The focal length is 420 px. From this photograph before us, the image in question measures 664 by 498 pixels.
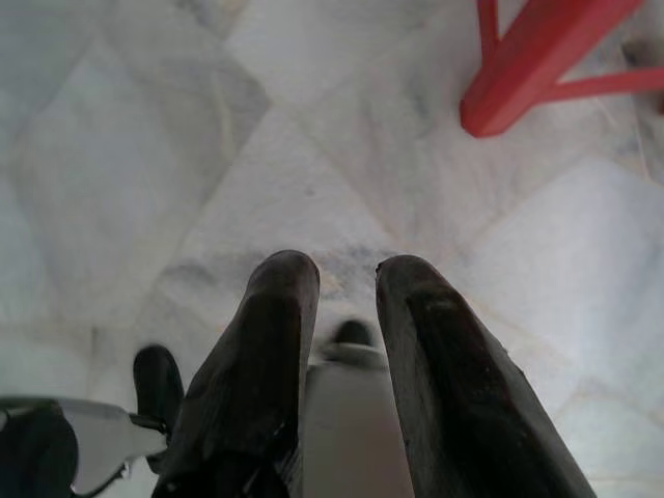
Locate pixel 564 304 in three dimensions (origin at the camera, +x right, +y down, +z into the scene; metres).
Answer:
(0.347, 0.089, 0.607)

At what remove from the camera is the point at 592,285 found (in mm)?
605

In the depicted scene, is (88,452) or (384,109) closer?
(88,452)

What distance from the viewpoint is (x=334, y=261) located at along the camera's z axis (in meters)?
0.636

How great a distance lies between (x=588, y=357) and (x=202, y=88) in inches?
28.15

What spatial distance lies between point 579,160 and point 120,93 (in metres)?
0.725

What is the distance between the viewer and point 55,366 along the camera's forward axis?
0.669m

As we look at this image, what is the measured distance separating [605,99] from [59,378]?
947 millimetres

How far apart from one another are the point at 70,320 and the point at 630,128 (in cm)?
91.2

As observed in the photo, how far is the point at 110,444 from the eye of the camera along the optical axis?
16.07 inches

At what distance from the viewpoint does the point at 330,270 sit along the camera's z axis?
0.636 metres

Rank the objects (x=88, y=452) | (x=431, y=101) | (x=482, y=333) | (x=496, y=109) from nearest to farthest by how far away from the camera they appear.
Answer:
(x=482, y=333), (x=88, y=452), (x=496, y=109), (x=431, y=101)

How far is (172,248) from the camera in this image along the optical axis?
0.657 meters

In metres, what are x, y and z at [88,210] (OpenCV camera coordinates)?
(-0.388, -0.055, 0.673)

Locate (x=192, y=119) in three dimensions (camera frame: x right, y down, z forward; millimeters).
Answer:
(-217, -198, 662)

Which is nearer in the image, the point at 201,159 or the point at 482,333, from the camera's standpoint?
the point at 482,333

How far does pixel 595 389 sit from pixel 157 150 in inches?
29.82

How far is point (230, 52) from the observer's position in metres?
0.659

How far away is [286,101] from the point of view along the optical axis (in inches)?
25.54

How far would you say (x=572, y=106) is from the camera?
61.3cm

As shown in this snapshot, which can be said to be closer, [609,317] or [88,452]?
[88,452]

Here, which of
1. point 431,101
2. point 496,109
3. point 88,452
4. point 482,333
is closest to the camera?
point 482,333

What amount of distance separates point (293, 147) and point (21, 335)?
53.5cm
